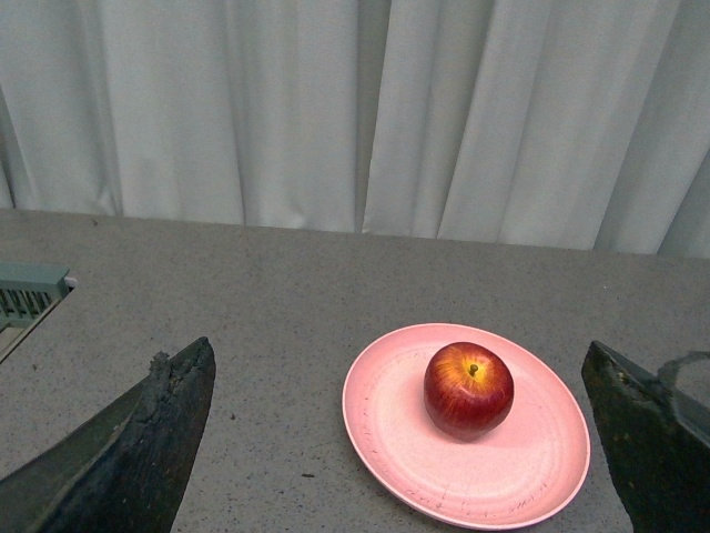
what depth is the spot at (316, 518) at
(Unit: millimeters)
344 mm

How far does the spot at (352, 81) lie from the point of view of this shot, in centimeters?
61.8 cm

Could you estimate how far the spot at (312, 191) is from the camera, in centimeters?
71.1 cm

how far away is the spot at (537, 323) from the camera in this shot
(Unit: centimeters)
57.1 cm

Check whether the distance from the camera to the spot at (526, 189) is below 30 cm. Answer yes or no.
No

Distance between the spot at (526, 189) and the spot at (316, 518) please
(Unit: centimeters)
56.5 cm

